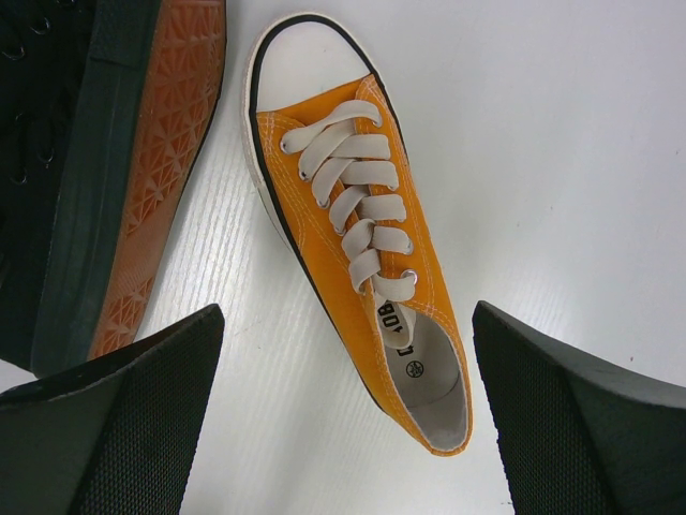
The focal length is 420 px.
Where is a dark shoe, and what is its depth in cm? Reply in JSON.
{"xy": [110, 85], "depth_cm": 15.8}
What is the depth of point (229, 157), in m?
0.253
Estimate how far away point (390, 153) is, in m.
0.219
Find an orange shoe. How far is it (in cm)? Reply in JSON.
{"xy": [329, 166], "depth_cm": 21.2}
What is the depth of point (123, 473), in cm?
8.5
